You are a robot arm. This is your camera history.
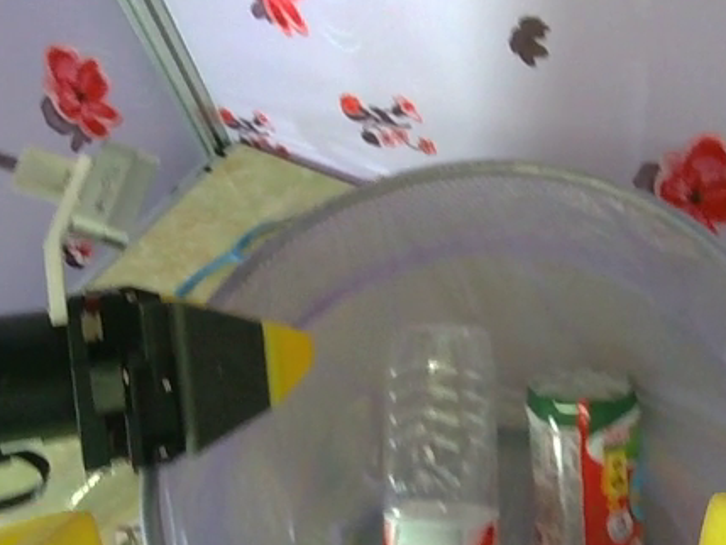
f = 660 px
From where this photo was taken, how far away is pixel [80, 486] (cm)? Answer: 59.3 centimetres
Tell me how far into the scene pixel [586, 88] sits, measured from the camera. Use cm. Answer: 49.1 centimetres
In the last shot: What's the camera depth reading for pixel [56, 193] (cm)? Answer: 26.2 centimetres
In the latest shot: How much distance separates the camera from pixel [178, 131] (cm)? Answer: 86.7 centimetres
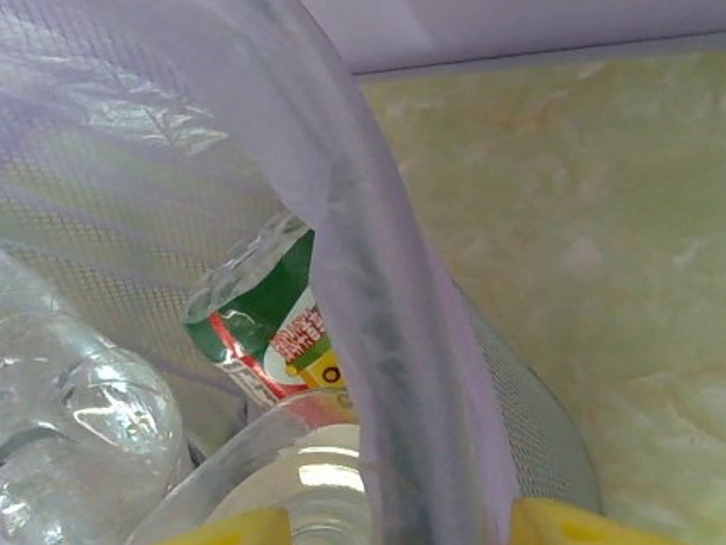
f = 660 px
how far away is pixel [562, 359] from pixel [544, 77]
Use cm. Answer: 16.7 centimetres
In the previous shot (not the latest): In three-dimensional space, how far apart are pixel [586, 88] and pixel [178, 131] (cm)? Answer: 55.7 centimetres
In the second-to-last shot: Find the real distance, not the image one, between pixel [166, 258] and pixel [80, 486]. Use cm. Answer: 26.6 centimetres
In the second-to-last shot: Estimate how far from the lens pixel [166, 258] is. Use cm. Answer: 75.6 centimetres
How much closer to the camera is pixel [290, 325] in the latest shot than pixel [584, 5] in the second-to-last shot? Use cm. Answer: 24.2 centimetres
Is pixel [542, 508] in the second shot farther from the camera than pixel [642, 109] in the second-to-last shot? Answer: No
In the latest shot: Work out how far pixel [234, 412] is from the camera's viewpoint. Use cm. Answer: 23.4 centimetres
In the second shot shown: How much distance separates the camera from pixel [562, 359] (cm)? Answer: 32.8 centimetres
